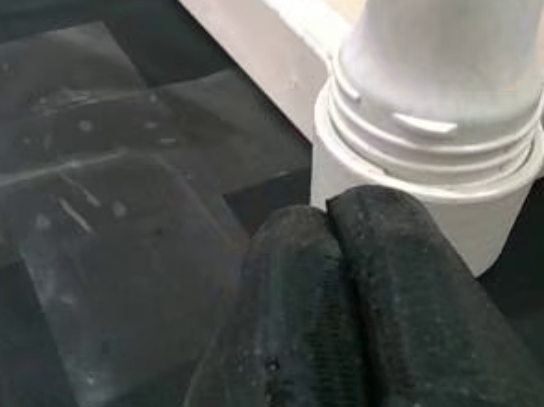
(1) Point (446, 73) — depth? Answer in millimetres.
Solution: 146 mm
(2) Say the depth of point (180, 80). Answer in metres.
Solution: 0.268 m
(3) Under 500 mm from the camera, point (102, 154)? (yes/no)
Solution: yes
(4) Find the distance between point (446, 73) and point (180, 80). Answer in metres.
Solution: 0.140 m
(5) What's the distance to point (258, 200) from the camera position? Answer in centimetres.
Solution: 22.7 cm
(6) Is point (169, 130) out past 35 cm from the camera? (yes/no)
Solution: no
